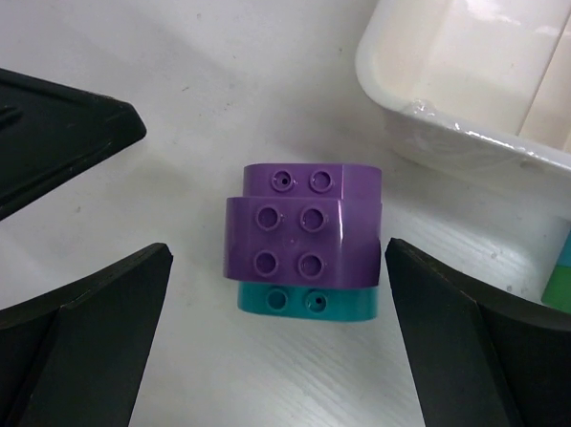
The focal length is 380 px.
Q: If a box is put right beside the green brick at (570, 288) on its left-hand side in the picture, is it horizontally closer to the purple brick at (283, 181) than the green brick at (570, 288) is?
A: yes
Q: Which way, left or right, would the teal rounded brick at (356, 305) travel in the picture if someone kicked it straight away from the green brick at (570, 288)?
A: left
